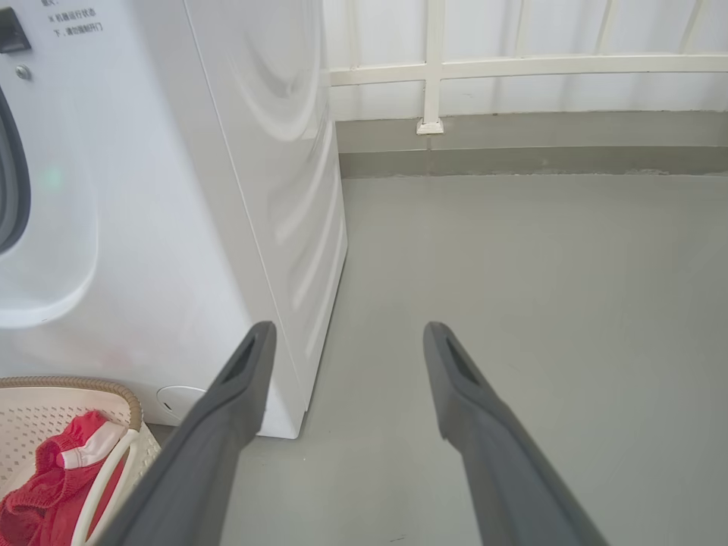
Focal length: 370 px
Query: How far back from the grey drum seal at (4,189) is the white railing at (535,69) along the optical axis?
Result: roughly 24.9 inches
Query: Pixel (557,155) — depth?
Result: roughly 35.3 inches
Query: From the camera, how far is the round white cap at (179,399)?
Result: roughly 16.0 inches
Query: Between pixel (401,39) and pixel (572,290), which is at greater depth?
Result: pixel (401,39)
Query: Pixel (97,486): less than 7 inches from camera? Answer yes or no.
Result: no
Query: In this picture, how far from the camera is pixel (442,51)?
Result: roughly 33.9 inches
